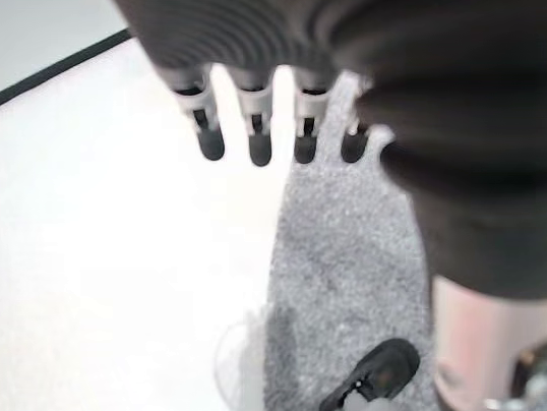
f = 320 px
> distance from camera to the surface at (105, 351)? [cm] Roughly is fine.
59cm.
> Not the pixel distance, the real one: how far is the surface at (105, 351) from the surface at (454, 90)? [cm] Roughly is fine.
70cm.
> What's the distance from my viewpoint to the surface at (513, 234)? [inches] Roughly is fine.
3in.
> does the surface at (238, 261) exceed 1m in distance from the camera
No.
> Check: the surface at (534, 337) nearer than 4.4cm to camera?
No.
